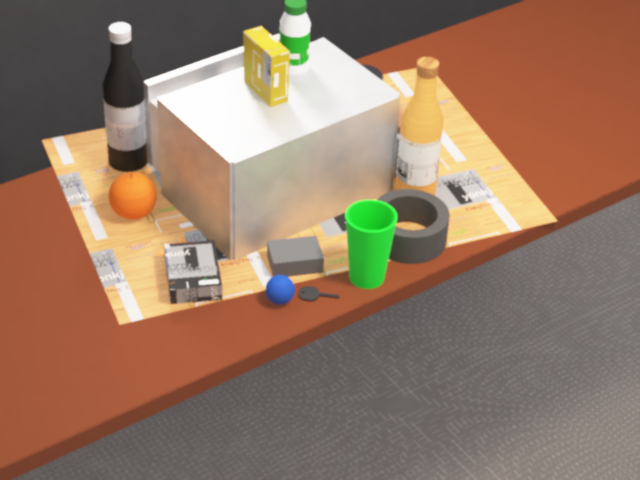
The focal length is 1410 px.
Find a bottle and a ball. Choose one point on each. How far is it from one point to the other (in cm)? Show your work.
Bottle: at (421, 132), depth ≈ 198.0 cm
Ball: at (280, 289), depth ≈ 186.6 cm
Gap across the image ≈ 29.1 cm
Depth gap = 198.0 − 186.6 = 11.4 cm
Distance = √(gap across the image² + depth gap²) = √(29.1² + 11.4²) = 31.3 cm
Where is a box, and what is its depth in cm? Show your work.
Position in the image: (193, 272)
Opposite edges: (167, 274), (219, 269)
Span in the image = √((219 − 167)² + (274 − 269)²) = 52 px
Actual span ≈ 7.0 cm
Distance = focal length × actual span / span in the image = 1410 × 7.0 / 52 = 189.8 cm
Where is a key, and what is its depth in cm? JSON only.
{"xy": [313, 294], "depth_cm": 190.6}
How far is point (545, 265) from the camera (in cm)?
338.5
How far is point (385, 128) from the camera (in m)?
2.00
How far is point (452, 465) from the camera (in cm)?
288.5
